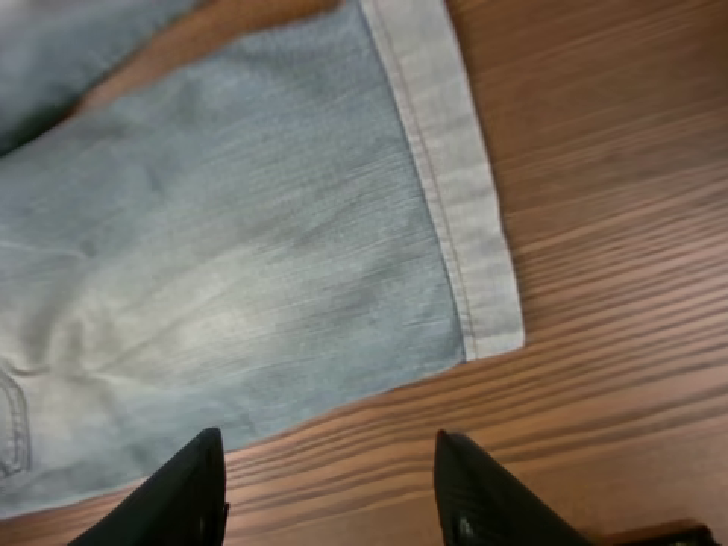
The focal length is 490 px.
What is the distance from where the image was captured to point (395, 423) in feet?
1.01

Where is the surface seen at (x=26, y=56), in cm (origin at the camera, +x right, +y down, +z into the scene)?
(-17.2, -11.0, 24.0)

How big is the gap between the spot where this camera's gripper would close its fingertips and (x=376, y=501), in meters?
0.27

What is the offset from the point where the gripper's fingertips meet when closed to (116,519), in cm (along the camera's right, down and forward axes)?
(-2.6, -0.4, -3.6)

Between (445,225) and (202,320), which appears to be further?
(202,320)

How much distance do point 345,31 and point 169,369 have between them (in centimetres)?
21.7

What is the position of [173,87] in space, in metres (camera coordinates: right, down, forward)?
(-0.097, -0.094, 0.244)

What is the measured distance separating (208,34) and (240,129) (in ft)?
0.15

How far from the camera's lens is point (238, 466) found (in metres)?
0.33

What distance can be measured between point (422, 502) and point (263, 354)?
149 mm

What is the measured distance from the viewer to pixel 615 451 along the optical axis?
1.020 ft

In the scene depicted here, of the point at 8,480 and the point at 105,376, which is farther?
the point at 8,480

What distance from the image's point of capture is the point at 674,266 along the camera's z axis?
26.8 centimetres

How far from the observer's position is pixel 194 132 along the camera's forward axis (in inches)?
9.88

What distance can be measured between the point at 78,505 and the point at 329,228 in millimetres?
279

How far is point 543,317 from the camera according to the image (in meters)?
0.28

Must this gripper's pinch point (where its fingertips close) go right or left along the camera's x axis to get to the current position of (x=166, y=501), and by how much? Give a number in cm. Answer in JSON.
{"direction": "left", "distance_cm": 2.1}

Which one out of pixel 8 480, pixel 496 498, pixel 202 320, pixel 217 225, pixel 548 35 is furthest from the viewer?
pixel 8 480

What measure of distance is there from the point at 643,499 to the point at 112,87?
400 mm

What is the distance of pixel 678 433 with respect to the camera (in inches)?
11.98

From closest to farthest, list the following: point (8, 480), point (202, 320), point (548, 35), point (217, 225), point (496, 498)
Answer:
1. point (496, 498)
2. point (548, 35)
3. point (217, 225)
4. point (202, 320)
5. point (8, 480)

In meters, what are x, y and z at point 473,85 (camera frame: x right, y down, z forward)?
(0.053, -0.091, 0.240)

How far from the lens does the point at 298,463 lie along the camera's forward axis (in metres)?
0.32

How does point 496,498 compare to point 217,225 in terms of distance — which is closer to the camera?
point 496,498

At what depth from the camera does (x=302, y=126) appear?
0.814 feet

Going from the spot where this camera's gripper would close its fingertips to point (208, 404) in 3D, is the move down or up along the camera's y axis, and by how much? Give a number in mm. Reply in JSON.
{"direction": "down", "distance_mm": 48}

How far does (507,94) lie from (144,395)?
0.27 metres
